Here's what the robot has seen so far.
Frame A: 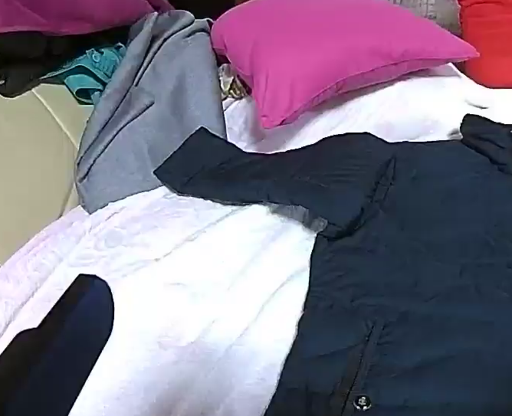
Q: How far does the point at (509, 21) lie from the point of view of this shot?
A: 845 mm
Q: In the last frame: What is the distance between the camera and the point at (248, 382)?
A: 383 mm
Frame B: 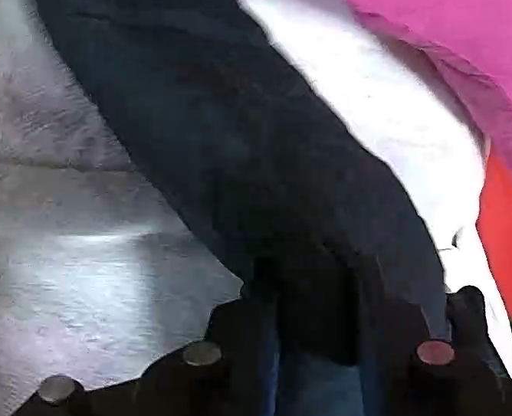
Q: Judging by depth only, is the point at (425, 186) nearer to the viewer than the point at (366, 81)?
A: no
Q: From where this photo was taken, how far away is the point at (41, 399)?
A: 70 mm
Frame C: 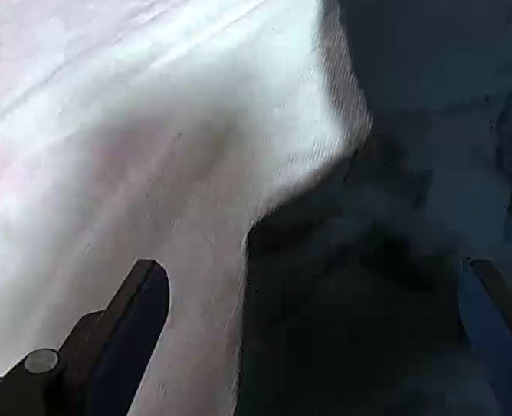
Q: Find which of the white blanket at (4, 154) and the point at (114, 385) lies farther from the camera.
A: the white blanket at (4, 154)
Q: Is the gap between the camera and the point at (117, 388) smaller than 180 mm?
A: yes
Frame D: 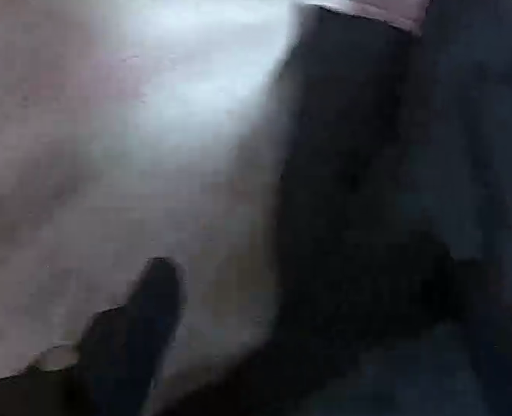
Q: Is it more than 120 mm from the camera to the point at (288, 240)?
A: yes
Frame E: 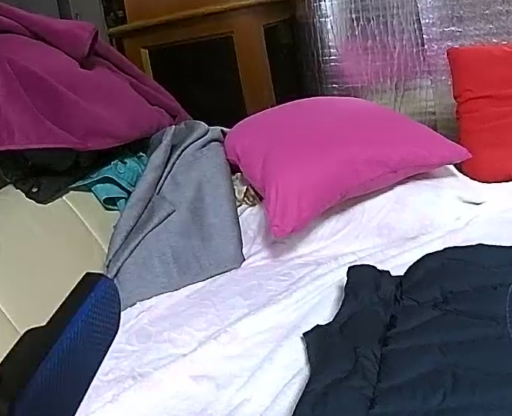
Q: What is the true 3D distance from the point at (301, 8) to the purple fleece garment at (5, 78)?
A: 813 mm
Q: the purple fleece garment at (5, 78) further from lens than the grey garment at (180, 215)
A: no
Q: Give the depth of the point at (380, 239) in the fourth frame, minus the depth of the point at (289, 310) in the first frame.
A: -296 mm
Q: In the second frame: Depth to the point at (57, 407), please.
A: 69 mm
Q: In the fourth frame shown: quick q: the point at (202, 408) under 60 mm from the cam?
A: no
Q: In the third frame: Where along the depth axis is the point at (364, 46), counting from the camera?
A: 170 mm
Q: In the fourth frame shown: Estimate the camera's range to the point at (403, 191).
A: 149 mm
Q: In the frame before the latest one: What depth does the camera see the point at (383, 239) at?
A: 143 mm
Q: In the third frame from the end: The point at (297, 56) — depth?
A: 232 mm
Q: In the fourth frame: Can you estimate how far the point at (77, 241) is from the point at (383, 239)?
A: 96 mm
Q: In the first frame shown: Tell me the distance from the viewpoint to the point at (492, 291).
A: 362 mm
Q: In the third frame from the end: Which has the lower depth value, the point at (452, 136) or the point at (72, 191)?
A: the point at (452, 136)
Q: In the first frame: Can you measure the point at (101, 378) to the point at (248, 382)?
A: 146 mm
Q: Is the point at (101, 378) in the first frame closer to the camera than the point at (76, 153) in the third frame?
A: no
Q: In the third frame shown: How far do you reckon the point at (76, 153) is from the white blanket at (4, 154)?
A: 47 mm
